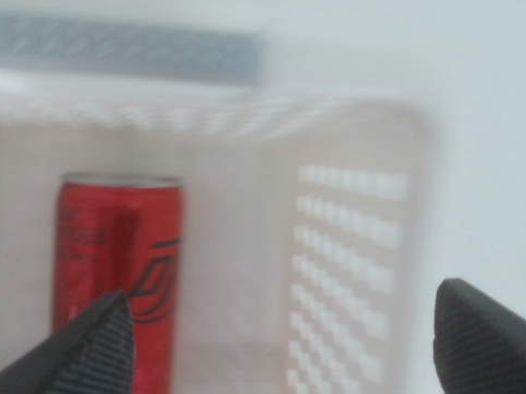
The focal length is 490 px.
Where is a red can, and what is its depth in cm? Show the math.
Location: (119, 274)
Edge pixels: (54, 284), (175, 290)
Span in the image = sqrt((175 - 54)^2 + (290 - 284)^2) = 121 px
Physical span ≈ 5.3 cm
Distance from the camera = focal length * physical span / span in the image = 490 * 5.3 / 121 = 21.5 cm
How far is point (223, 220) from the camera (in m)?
0.250
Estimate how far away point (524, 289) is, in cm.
30.3
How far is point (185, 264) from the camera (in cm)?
24.9
